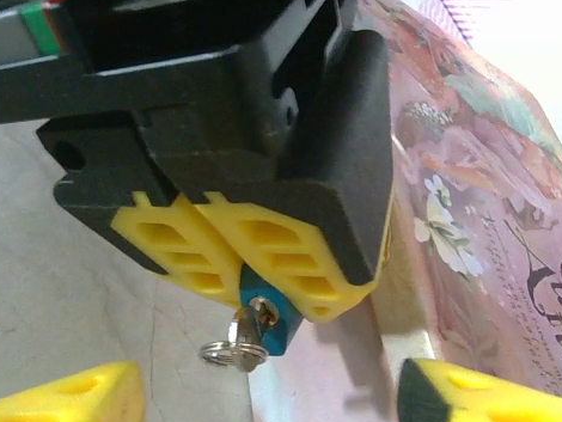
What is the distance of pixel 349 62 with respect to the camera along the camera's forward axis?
9.1 centimetres

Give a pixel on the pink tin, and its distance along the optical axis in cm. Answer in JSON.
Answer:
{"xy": [486, 219], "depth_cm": 16.8}

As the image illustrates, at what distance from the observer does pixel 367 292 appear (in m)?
0.092

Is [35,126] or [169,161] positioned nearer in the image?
[169,161]

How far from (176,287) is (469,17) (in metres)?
0.550

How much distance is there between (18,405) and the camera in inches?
2.83

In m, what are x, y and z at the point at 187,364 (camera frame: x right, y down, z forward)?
(-0.033, 0.054, 0.164)

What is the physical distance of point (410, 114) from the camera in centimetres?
16.7

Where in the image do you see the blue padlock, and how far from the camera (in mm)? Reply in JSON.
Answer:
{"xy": [270, 324], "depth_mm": 106}

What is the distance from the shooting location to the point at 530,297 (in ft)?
0.524

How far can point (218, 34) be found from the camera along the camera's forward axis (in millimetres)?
61

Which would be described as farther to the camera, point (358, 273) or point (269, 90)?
point (358, 273)

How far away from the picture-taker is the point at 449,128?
7.24 inches

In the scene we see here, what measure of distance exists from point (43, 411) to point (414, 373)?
6.3 centimetres

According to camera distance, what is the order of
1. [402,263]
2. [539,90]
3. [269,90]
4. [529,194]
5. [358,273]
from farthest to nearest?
[539,90], [529,194], [402,263], [358,273], [269,90]

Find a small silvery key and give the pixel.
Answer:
(237, 350)

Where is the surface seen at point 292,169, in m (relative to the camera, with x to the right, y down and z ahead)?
(0.002, -0.006, 0.067)

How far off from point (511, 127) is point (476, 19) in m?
0.415

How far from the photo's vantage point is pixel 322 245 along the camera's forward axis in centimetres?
7.6

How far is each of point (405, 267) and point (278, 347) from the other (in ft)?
0.136
